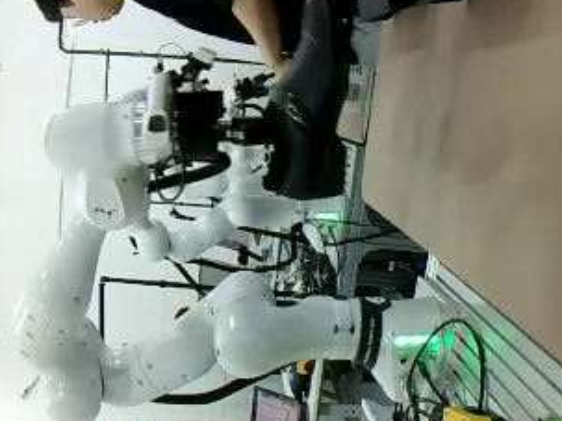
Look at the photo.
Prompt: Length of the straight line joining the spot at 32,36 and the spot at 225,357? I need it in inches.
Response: A straight line from the spot at 32,36 to the spot at 225,357 would be 154.8 inches long.

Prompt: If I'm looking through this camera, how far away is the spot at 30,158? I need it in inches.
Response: The camera is separated from the spot at 30,158 by 176.9 inches.

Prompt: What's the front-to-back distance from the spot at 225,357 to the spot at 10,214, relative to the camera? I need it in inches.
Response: The spot at 10,214 is more remote from the camera than the spot at 225,357 by 135.7 inches.

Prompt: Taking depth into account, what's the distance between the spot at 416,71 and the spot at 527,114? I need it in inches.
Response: The actual distance between the spot at 416,71 and the spot at 527,114 is close to 16.9 inches.

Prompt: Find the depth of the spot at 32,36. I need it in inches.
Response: From where the picture was taken, the spot at 32,36 is about 171.1 inches away.

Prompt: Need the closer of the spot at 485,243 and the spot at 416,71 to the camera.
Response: Between the spot at 485,243 and the spot at 416,71, the lens is nearest to the spot at 485,243.

